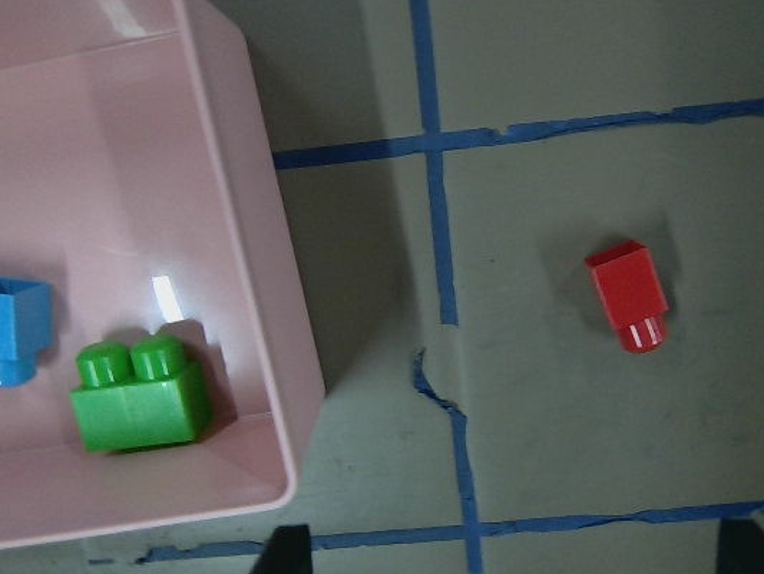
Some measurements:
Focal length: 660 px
(1) The green block seen at (141,398): still ahead of the fingertips after they advance 4 in in the direction they face? Format: JSON
Solution: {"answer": true}
(2) How far off is the red block seen at (635,304) from whoever took this picture? [inches] Format: JSON
Solution: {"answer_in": 13.8}
(3) Sideways, where's the red block seen at (635,304) compared to the fingertips? [inches] Format: JSON Use signs: + is left.
Solution: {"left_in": -3.1}
(4) How far away along the pointing direction is the blue block seen at (23,297) from the gripper fingertips? [inches] Format: JSON
Solution: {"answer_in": 8.3}
(5) In the end effector's frame, what is the left/right and up/down move toward the blue block seen at (23,297)? [inches] Format: JSON Use signs: + is left and down.
Solution: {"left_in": 10.0, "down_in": -1.5}
(6) Relative to my gripper, is the green block seen at (141,398) on the left or the right? Format: JSON
Solution: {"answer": "left"}
